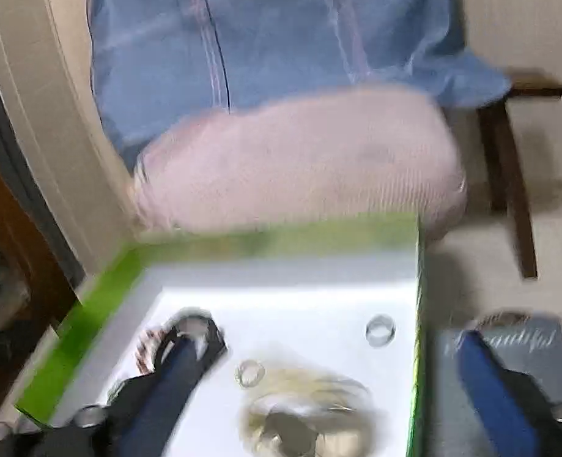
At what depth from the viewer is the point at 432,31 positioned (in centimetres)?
72.8

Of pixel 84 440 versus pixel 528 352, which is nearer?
pixel 84 440

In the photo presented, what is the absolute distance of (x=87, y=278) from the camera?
1290 mm

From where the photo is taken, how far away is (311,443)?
0.200 m

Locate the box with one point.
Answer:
(412, 305)

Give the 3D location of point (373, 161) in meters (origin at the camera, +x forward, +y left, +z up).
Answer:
(0.334, -0.083, 0.061)

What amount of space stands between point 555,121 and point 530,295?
19.65 inches

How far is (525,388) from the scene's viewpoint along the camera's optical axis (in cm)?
7.4

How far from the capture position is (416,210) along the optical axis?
254 millimetres

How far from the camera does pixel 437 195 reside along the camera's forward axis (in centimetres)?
29.1

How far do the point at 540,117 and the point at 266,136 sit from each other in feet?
2.674

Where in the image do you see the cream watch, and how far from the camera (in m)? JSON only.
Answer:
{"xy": [307, 430], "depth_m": 0.207}

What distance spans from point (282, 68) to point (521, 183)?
607mm

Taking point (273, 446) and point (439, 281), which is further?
point (439, 281)

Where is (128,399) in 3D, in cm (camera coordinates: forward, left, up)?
(8.4, 4.0, -4.3)

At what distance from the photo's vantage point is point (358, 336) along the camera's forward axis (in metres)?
0.268

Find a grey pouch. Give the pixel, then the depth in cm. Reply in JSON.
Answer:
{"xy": [513, 347], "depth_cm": 21.1}

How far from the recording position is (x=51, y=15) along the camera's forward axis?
0.971 metres

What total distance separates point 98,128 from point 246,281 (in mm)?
1142

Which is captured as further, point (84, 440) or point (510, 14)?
point (510, 14)
